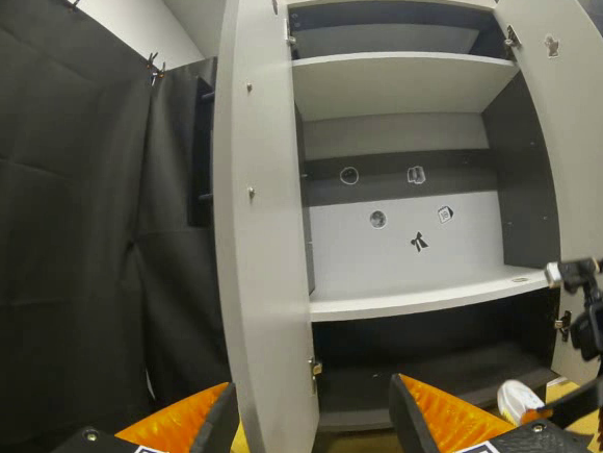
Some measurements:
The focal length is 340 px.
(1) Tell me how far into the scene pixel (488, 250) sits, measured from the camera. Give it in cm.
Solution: 73.6 cm
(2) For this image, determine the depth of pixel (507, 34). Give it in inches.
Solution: 18.7 in
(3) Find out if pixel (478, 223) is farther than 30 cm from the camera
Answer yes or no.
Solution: yes
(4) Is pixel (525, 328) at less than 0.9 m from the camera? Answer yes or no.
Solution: yes
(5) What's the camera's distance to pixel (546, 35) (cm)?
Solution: 35.9 cm
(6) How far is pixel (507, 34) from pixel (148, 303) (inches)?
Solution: 55.8 in
